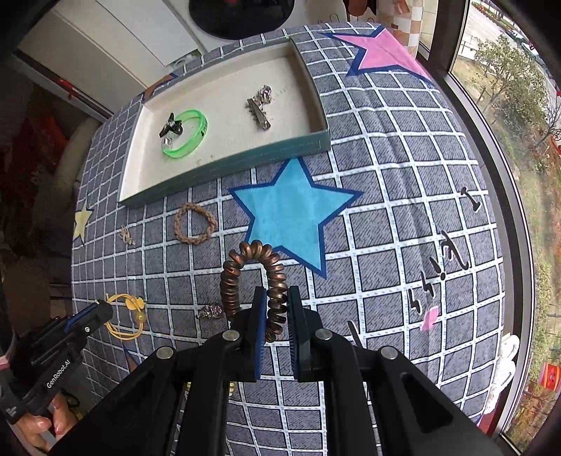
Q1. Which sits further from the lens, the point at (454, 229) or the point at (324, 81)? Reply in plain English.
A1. The point at (324, 81).

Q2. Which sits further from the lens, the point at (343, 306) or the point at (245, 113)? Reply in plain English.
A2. The point at (245, 113).

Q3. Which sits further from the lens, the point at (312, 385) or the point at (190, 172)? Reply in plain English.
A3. The point at (190, 172).

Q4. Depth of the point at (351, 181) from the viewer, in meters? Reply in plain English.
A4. Maybe 0.201 m.

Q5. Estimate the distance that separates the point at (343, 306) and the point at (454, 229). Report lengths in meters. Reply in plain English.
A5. roughly 0.141 m

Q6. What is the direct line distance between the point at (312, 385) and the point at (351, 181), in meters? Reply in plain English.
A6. approx 0.210 m

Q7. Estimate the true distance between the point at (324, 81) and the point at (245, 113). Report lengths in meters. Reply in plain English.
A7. Around 0.116 m, point to point.

